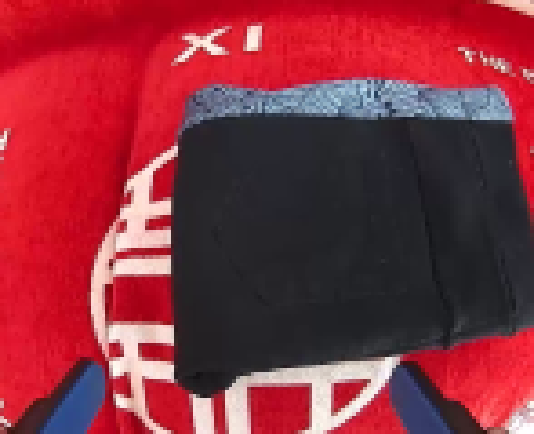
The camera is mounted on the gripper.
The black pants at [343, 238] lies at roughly 8.5 inches from the camera.
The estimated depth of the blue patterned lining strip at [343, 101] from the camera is 9.5 inches.
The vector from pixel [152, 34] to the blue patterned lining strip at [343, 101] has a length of 11.4 inches.
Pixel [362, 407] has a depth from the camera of 10.0 inches.
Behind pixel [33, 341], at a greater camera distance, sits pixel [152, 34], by 4.7 inches.
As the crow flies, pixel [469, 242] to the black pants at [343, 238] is 3.7 inches.
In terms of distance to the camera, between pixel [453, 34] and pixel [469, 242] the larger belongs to pixel [453, 34].
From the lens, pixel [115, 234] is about 12.2 inches away.
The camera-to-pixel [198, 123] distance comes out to 9.2 inches.
